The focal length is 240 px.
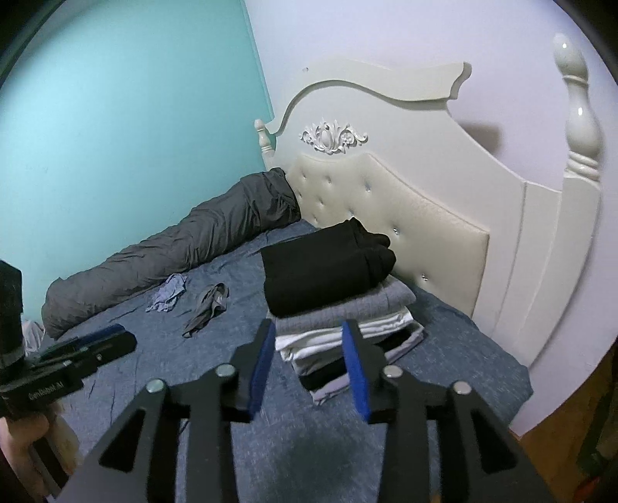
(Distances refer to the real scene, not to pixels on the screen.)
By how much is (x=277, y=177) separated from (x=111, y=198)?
0.993m

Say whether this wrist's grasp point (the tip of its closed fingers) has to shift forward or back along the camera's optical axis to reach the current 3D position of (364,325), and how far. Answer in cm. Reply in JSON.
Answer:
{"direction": "forward", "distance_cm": 25.3}

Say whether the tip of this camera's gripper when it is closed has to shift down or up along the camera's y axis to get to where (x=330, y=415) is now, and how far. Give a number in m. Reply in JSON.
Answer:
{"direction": "down", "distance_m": 0.241}

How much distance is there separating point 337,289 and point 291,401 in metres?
0.264

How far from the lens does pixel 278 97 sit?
1.049 m

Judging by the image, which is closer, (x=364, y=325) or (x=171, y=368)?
(x=364, y=325)

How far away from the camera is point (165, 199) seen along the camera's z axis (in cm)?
114.3

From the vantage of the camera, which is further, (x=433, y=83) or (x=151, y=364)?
(x=151, y=364)

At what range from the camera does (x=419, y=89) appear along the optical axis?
308 millimetres

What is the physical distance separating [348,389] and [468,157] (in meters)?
0.486

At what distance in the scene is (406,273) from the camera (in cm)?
59.9

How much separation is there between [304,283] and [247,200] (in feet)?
2.748

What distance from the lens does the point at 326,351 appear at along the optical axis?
391mm

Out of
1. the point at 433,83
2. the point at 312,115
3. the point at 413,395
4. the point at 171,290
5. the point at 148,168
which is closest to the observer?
the point at 413,395

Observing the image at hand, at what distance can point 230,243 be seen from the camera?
1.100 metres

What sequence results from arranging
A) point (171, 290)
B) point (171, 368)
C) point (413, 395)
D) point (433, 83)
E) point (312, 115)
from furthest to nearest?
1. point (171, 290)
2. point (312, 115)
3. point (171, 368)
4. point (433, 83)
5. point (413, 395)

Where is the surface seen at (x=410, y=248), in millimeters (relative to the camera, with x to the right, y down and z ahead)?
(251, -43, 546)

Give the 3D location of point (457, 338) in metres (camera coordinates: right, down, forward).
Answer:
(0.309, 0.151, 0.406)

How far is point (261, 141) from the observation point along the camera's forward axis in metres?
1.229

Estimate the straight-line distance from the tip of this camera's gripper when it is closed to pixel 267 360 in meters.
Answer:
0.041

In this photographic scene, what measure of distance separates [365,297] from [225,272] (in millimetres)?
742

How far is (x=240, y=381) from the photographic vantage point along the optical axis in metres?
0.072

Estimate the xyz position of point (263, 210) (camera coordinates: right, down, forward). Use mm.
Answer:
(-208, -254, 1064)

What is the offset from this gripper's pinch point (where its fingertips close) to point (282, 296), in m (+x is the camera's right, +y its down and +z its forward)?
(-0.041, 0.010, 0.229)

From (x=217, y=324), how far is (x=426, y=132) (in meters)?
0.764

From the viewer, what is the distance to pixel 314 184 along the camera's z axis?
0.879 m
